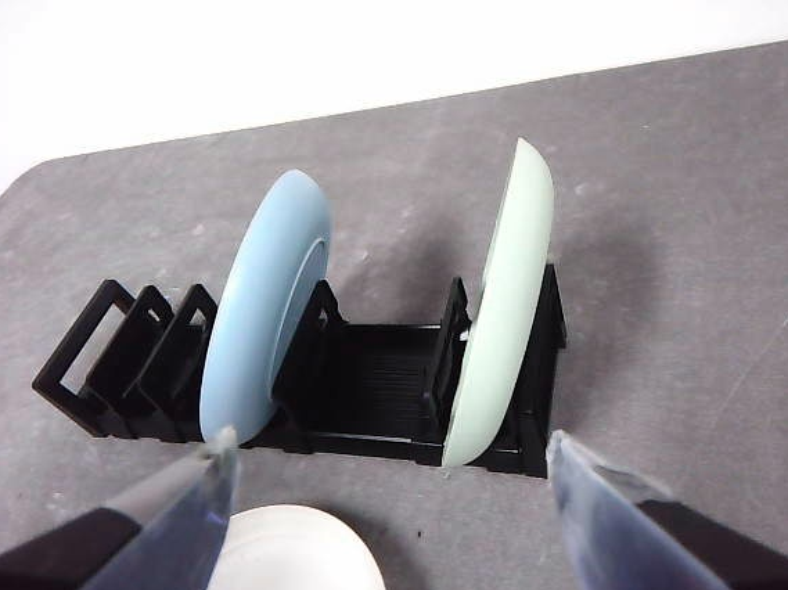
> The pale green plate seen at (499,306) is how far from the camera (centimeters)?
approximately 28.6 cm
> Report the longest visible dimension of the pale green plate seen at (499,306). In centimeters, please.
approximately 17.1 cm
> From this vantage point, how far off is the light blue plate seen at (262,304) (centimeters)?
approximately 35.5 cm
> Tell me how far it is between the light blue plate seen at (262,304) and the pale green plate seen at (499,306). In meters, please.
approximately 0.141 m
